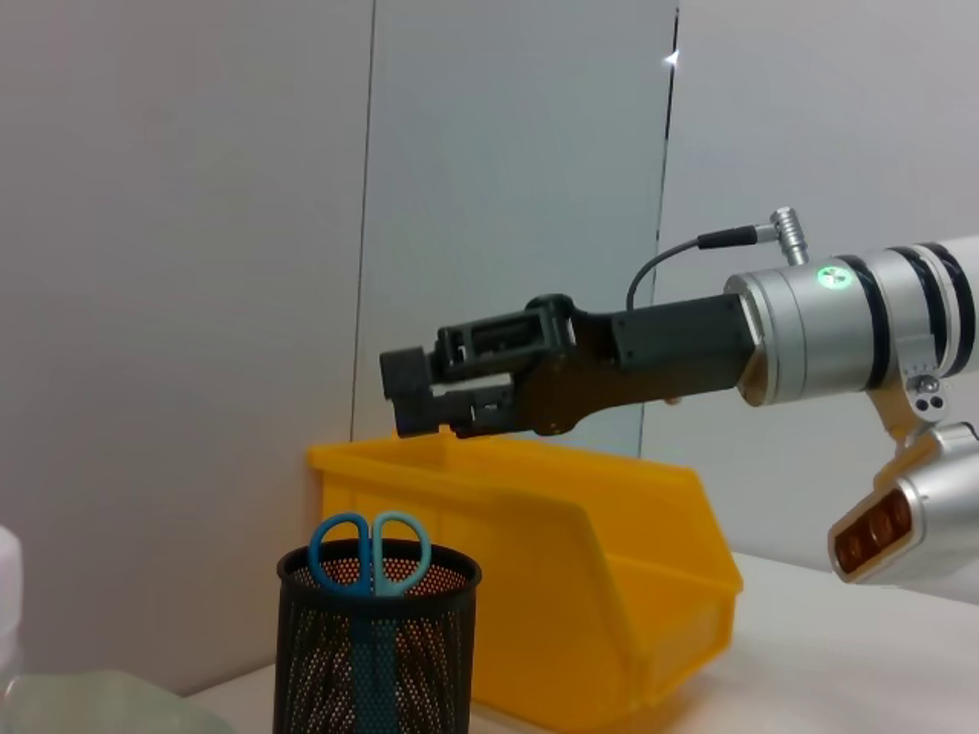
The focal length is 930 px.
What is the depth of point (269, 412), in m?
0.517
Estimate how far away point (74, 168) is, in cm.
40.8
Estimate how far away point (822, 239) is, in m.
0.801
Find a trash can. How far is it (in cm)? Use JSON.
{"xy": [537, 580], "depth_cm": 46.1}
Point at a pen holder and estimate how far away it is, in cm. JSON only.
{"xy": [377, 643], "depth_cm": 34.9}
